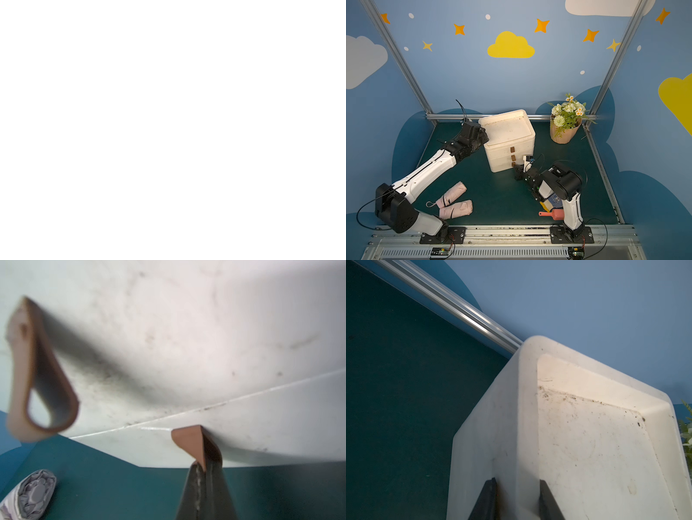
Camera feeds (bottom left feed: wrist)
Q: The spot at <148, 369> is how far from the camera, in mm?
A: 64 millimetres
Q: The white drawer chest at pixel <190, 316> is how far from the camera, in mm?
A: 44 millimetres
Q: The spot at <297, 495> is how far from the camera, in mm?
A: 97 millimetres
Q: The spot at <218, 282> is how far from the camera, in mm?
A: 38 millimetres
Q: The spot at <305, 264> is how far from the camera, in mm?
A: 31 millimetres
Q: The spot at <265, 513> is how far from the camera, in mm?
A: 104 millimetres
